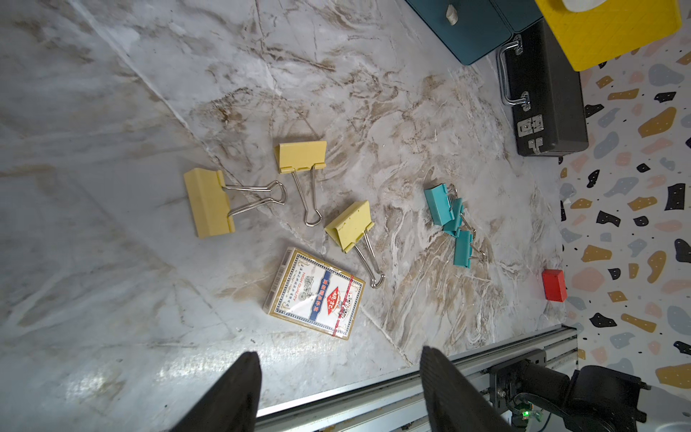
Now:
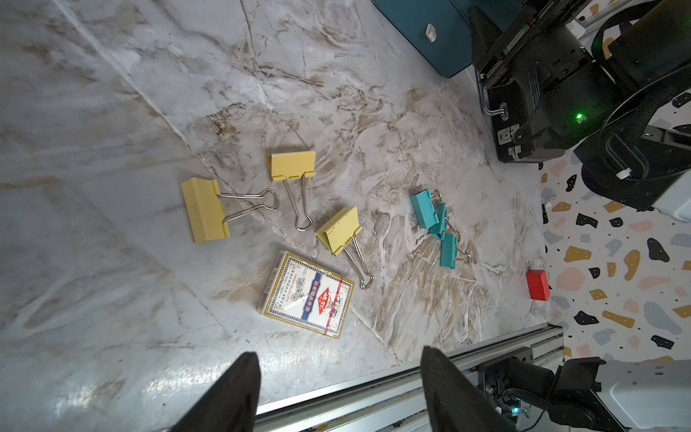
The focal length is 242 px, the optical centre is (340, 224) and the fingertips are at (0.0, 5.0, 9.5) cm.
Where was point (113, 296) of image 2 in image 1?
[112, 293]
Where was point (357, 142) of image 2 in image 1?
[370, 132]
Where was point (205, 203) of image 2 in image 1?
[209, 195]
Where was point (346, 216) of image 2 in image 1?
[357, 211]
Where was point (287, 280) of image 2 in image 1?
[295, 278]
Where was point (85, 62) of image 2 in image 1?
[80, 40]
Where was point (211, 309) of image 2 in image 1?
[215, 307]
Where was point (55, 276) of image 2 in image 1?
[51, 271]
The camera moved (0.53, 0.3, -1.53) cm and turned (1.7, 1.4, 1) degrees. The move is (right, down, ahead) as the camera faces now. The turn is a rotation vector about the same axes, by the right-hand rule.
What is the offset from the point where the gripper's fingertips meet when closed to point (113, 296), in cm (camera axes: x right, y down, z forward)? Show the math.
In image 1: (112, 293)
Lens distortion: small
Without the rotation = (112, 293) rotated by (-1.7, -1.4, -1) degrees = (100, 307)
Parallax in x = 100 - 113 = -13 px
Pixels from centre = 100 - 340 = -240 px
Depth = (focal length * move right - pixels from centre * move ahead) / parallax = (242 * 0.53 - (-240) * (-1.53)) / (-13) = (128.26 - 367.2) / (-13) = -238.94 / (-13) = 18.4 cm
Right of the camera: about -17.3 cm
Down from the camera: about 5.1 cm
From the fingertips = (right, down, depth) - fingertips = (-17.3, 5.1, 18.4) - (0.0, 5.0, 9.5) = (-17.3, 0.1, 8.9) cm
Between the fingers? no
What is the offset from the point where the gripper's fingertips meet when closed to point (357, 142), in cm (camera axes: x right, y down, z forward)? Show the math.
In image 1: (370, 132)
Lens distortion: small
Without the rotation = (370, 132) rotated by (-1.7, -1.4, -1) degrees = (362, 140)
Parallax in x = 362 - 357 = 5 px, too small to triangulate
Depth: about 31.6 cm
Right of the camera: about 2.2 cm
Down from the camera: about -10.0 cm
From the fingertips = (right, down, depth) - fingertips = (2.2, -10.0, 31.6) - (0.0, 5.0, 9.5) = (2.2, -15.0, 22.1) cm
Between the fingers? no
